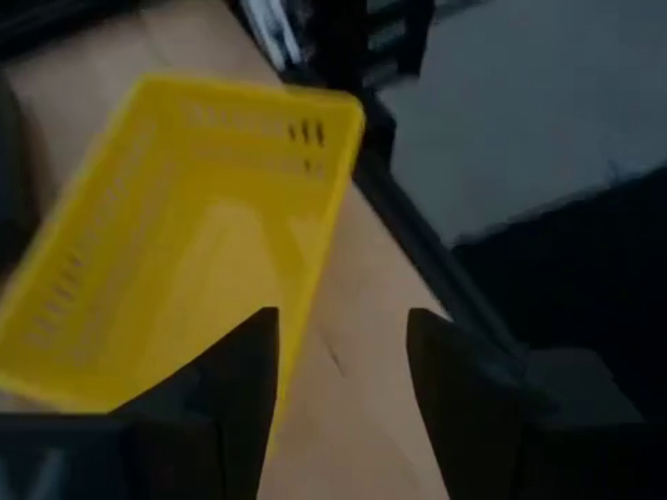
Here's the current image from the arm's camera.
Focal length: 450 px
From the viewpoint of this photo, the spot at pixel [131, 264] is 26.3 cm away.
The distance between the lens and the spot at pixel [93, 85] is 34.7 cm.
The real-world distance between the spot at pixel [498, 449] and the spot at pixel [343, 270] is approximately 19.1 cm.
